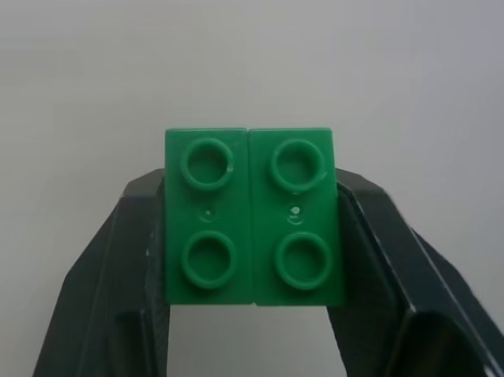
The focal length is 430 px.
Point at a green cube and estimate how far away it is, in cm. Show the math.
Position in the image: (207, 174)
Opposite edges: (207, 130), (209, 302)
Apparent span = sqrt((209 - 207)^2 + (302 - 130)^2) = 172 px
True span ≈ 3.2 cm
Distance from the camera = focal length * true span / apparent span = 430 * 3.2 / 172 = 8.0 cm
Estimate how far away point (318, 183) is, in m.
0.08
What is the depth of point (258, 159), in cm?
8.1
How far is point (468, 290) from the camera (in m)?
0.06
